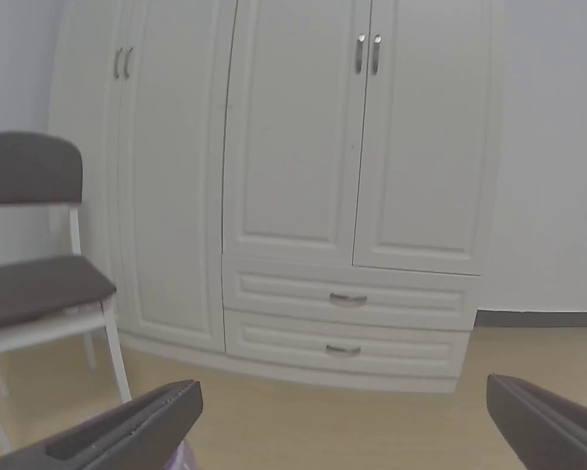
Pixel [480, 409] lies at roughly 82 centimetres from the camera.
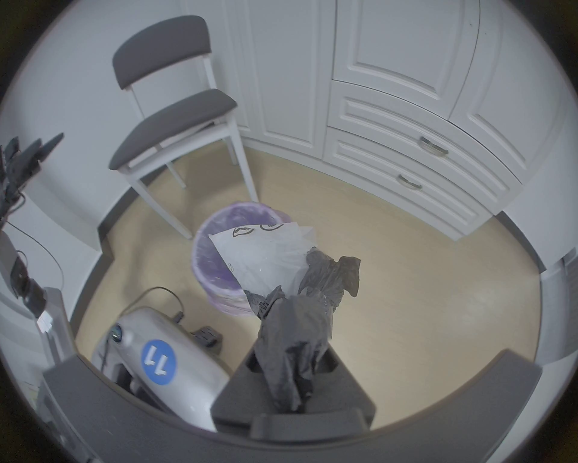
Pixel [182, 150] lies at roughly 35 centimetres from the camera.
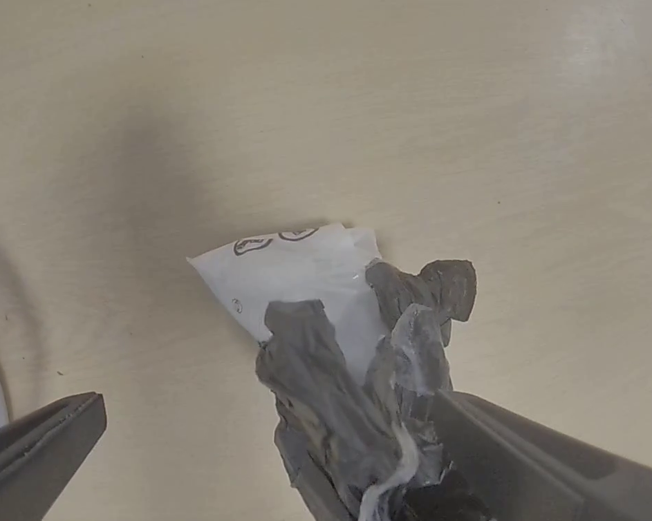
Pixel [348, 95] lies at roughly 26 centimetres from the camera.
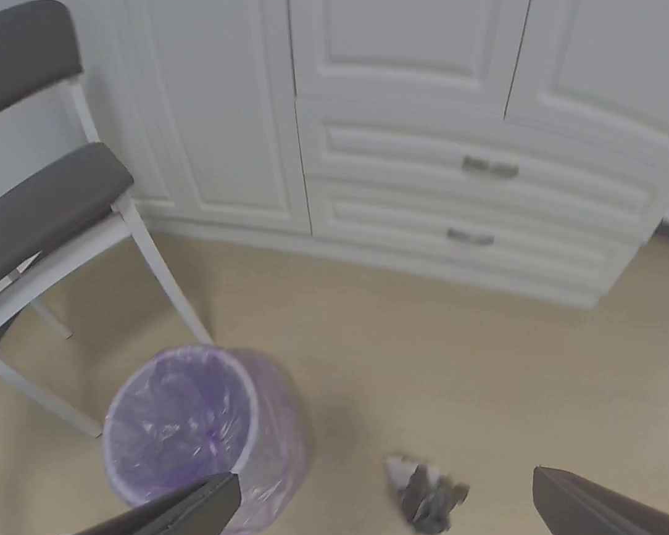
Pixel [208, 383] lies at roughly 45 centimetres from the camera.
